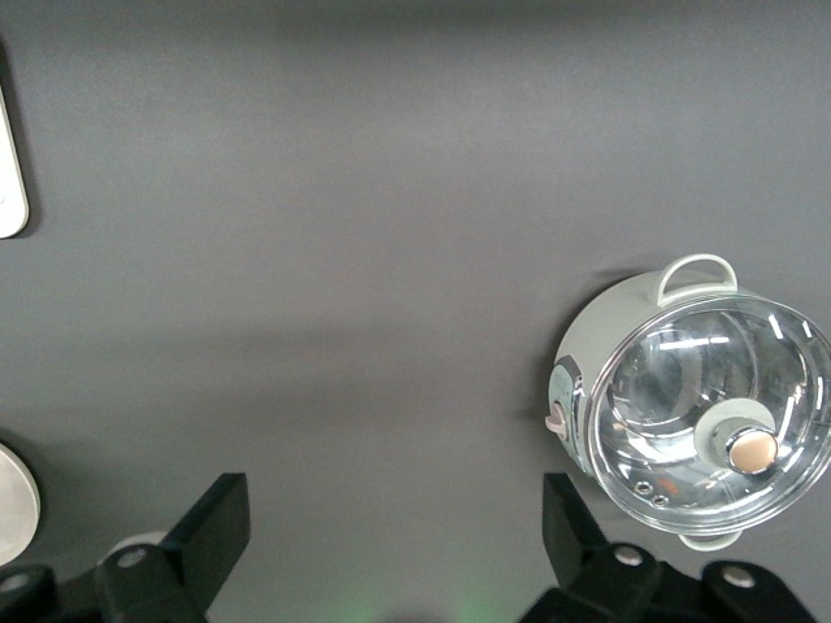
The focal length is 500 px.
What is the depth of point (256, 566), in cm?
65.8
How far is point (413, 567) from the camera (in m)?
0.657
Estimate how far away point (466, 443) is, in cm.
61.2
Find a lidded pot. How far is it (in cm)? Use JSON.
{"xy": [696, 417], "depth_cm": 46.2}
